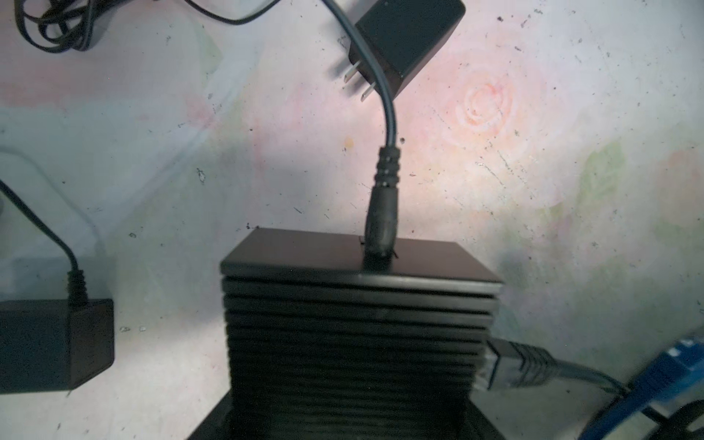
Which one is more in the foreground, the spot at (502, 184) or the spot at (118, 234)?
the spot at (118, 234)
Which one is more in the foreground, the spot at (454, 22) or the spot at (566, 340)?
the spot at (454, 22)
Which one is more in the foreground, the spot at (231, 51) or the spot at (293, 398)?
the spot at (293, 398)
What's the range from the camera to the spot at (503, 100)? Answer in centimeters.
approximately 15.3 cm
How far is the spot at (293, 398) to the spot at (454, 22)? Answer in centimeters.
approximately 16.8 cm
